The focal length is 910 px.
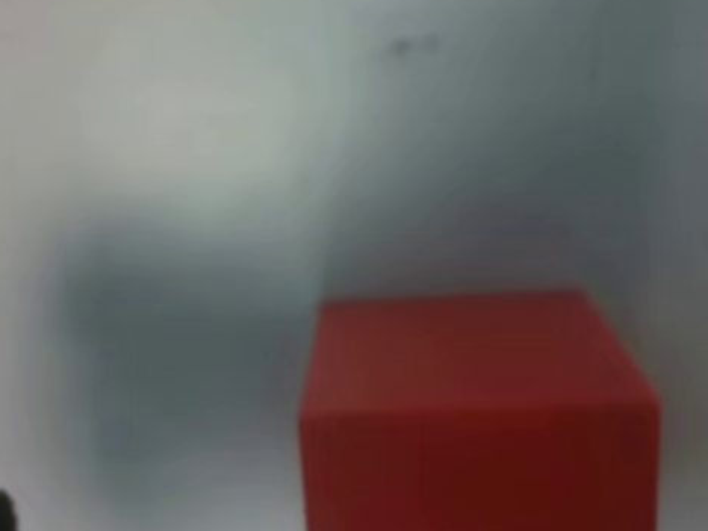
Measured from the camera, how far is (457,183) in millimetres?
140

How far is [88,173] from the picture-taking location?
140 millimetres

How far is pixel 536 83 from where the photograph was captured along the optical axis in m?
0.14

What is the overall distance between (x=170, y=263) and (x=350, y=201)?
0.03 meters

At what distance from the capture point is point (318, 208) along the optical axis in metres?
0.14

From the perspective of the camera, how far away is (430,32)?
0.13 m

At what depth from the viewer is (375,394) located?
0.11 metres

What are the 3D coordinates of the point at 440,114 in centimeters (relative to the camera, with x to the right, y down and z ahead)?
(1.3, -2.3, 13.7)

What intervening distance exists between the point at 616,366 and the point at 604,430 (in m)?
0.01

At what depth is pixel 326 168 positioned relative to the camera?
139mm

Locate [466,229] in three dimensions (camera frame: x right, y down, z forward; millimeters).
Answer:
(18, -6, 142)

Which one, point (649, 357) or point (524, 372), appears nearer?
point (524, 372)

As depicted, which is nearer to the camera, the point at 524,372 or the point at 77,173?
the point at 524,372

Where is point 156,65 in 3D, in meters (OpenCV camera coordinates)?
(-0.029, -0.029, 0.136)

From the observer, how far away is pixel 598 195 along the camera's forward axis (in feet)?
0.46

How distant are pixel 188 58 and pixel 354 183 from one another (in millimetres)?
31

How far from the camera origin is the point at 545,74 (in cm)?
13.6

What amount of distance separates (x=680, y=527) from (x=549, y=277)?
0.05 metres

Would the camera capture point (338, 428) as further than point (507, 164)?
No

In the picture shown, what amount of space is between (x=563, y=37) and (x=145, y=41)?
0.06 m

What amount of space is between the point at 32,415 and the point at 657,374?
0.10 m
